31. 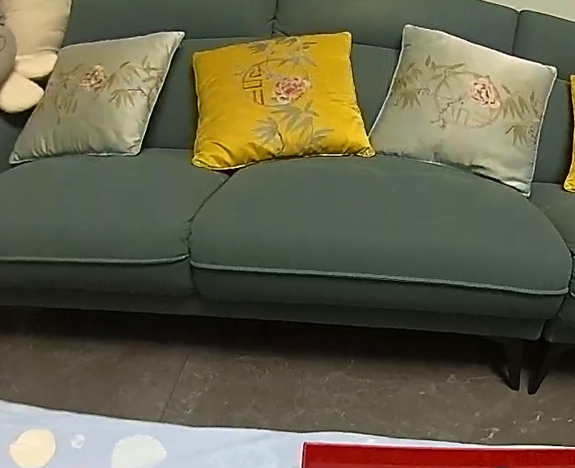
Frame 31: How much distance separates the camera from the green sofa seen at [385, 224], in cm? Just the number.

88

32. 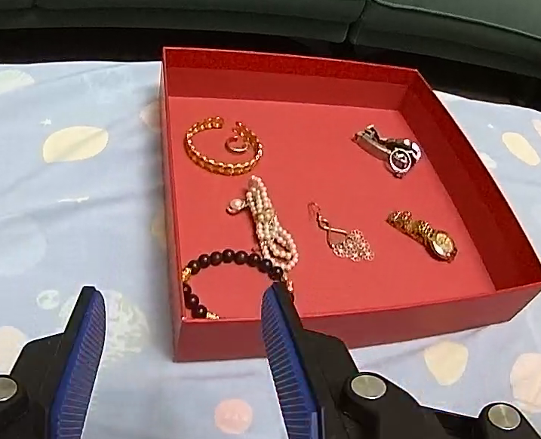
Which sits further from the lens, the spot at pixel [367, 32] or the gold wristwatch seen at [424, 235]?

spot at pixel [367, 32]

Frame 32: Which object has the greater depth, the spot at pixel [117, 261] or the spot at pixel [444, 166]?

spot at pixel [444, 166]

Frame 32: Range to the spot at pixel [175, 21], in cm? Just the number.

89

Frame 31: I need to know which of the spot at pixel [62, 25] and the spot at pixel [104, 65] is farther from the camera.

spot at pixel [62, 25]

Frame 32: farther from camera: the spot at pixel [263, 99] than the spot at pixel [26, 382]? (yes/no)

Yes

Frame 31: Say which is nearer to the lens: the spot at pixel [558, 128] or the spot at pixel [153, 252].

spot at pixel [153, 252]

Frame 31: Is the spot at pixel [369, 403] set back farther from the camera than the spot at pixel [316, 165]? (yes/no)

No

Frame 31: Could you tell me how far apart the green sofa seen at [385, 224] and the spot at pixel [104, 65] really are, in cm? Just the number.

90

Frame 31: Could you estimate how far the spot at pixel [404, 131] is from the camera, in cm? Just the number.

120

